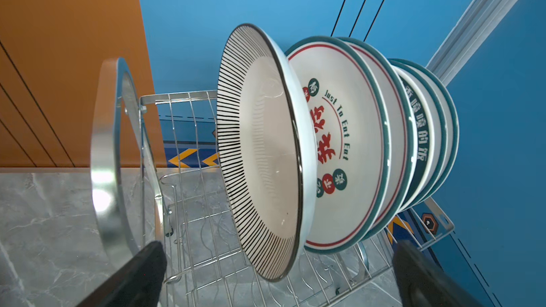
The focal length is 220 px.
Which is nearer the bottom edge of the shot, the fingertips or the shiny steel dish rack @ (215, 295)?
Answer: the shiny steel dish rack @ (215, 295)
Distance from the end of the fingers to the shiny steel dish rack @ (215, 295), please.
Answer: ~17.0 inches
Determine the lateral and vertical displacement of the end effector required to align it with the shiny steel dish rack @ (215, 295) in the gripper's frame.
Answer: 5.1 inches to the left, 14.5 inches down
